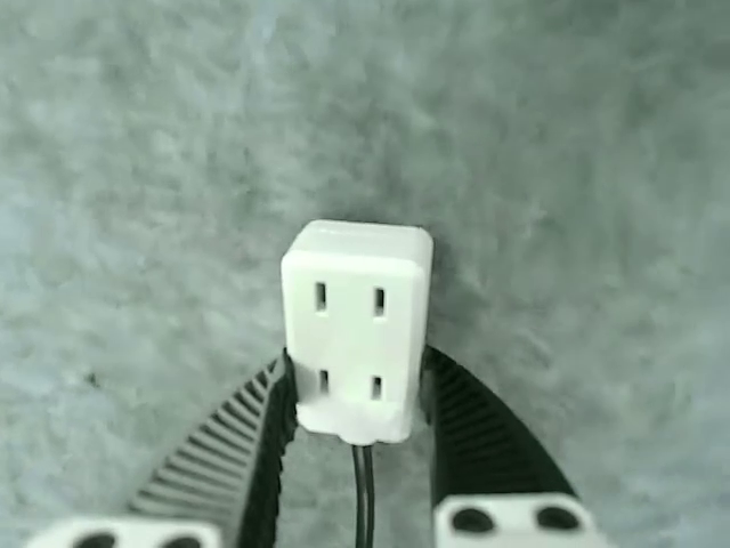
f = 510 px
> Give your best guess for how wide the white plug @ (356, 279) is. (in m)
0.029 m.
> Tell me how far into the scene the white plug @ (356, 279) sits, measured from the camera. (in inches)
3.9 in.
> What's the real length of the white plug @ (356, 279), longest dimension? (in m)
0.052 m.
